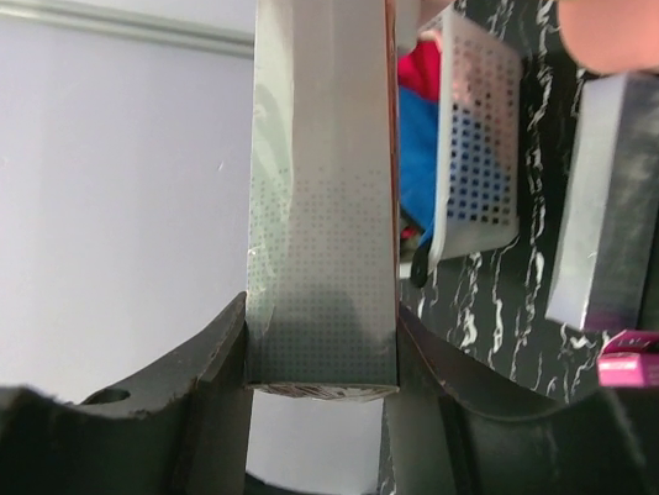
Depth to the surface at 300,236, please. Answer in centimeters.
12.1
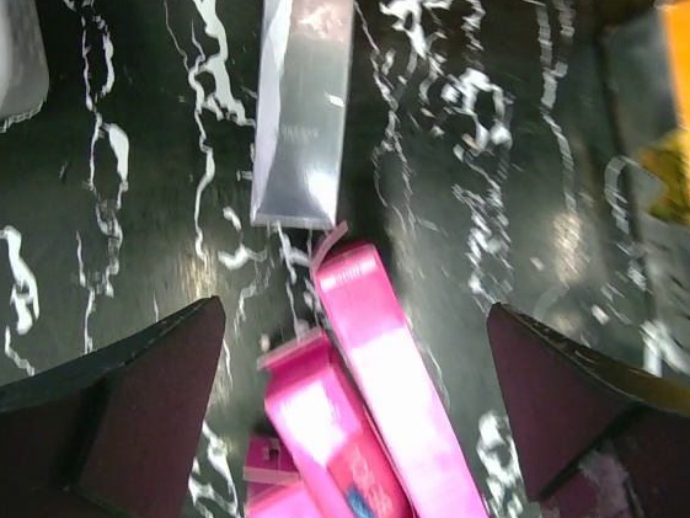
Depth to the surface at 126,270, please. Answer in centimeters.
24.9
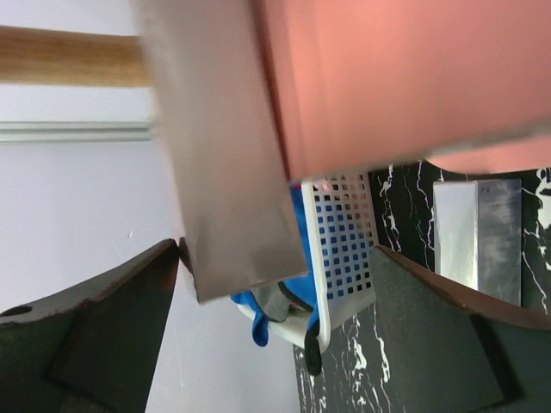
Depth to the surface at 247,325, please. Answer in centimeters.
69.1
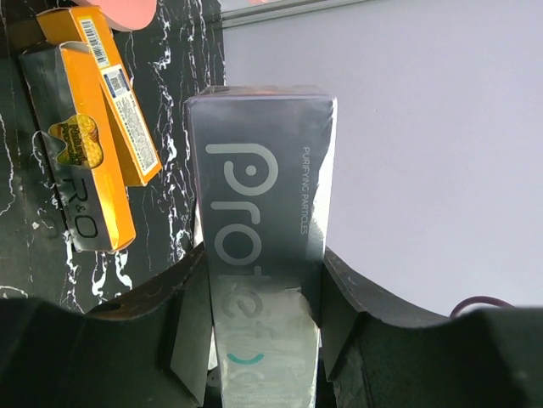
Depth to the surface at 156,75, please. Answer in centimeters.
49.6
